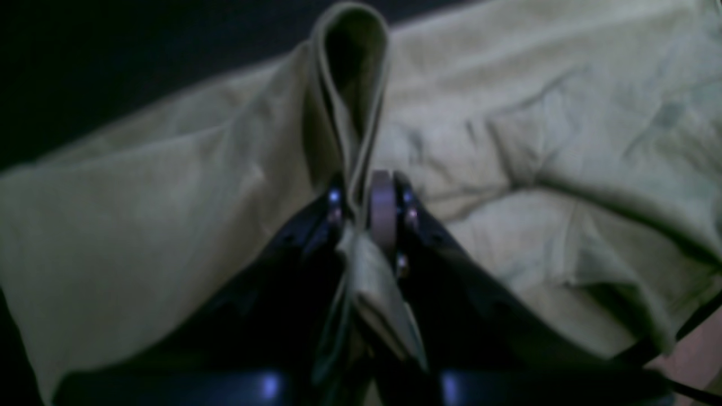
The surface at <135, 155> is how far from the camera? Answer: 0.138 m.
If I drew a straight line from the surface at <63, 236> to the surface at <135, 155>, how long would it be? Answer: 0.047 m.
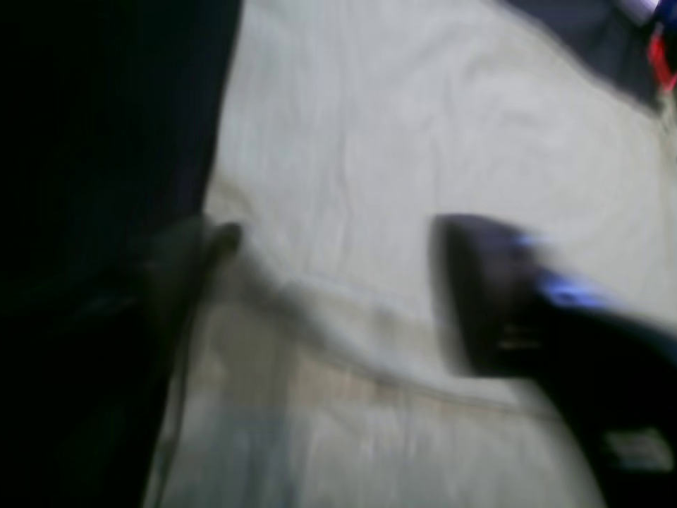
The surface at <273, 477> is how far from the camera? Answer: 0.152 m.
If I drew a straight line from the surface at <389, 484> to the surface at <333, 288>, how long would it be? Answer: 0.092 m.
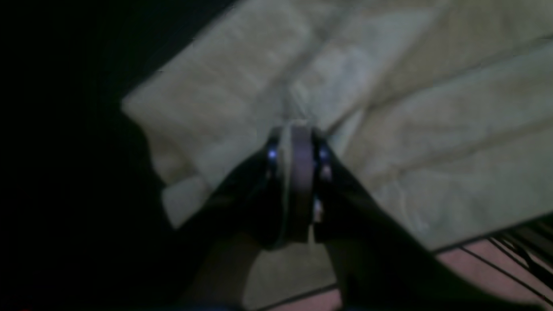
The surface at <550, 1> is how far from the camera? Answer: 0.133 m.
If I drew a straight line from the surface at <144, 134> to the surface at <550, 1>, how long would it be? Answer: 0.243 m.
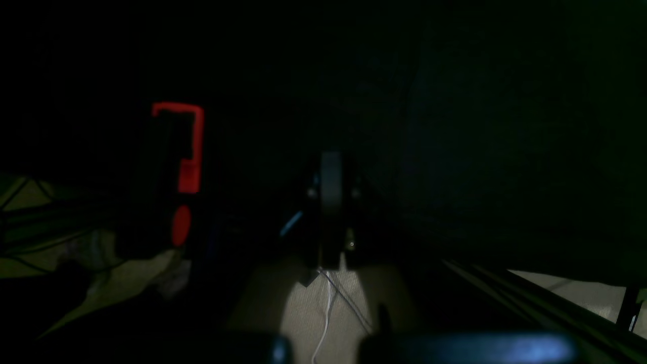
The surface at <346, 113> is how far from the camera? Answer: 0.184 m.
If I drew a straight line from the surface at <500, 92> to the surface at <264, 167>, how long would it be? Answer: 0.170 m.
